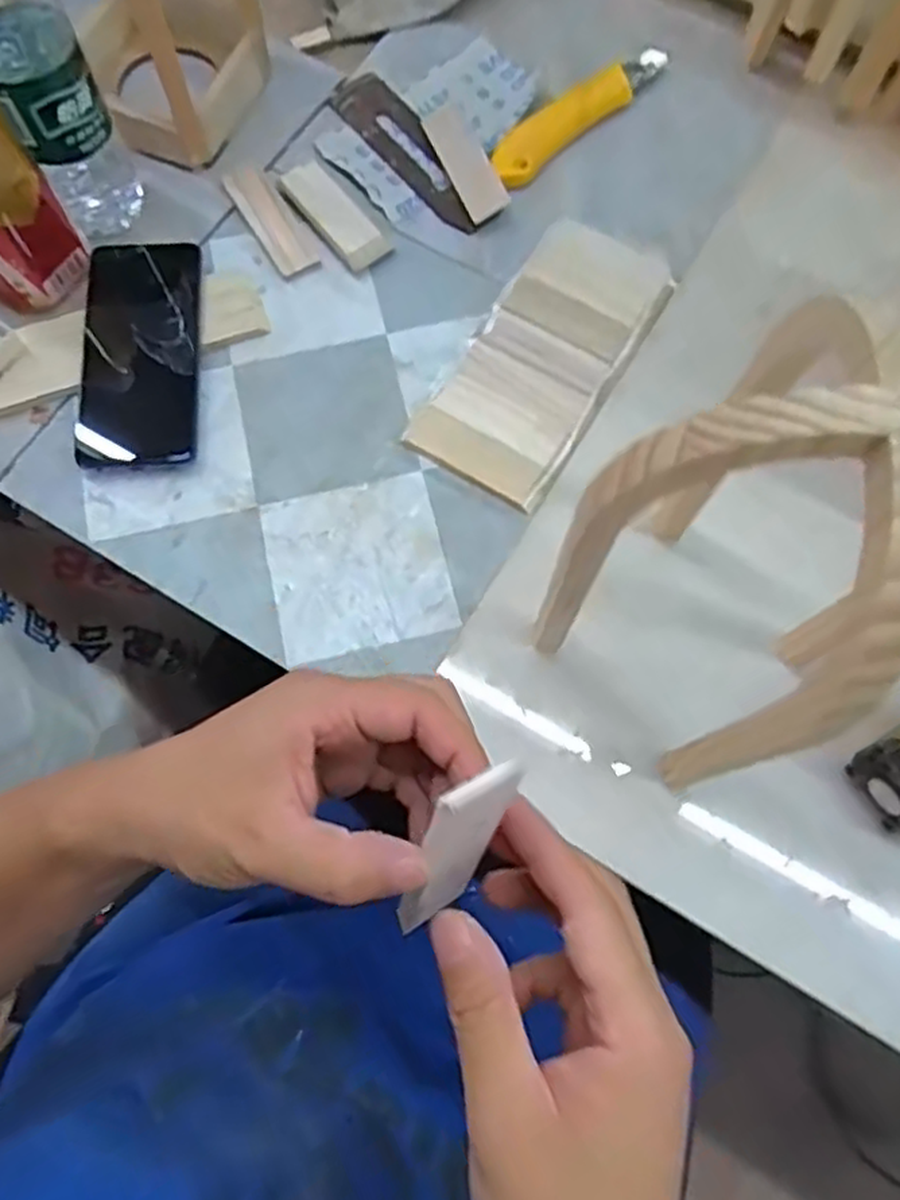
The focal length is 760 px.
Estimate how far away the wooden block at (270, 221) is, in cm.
54.3
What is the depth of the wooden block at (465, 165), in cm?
55.8
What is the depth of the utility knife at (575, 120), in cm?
56.7
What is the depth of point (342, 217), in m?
0.54
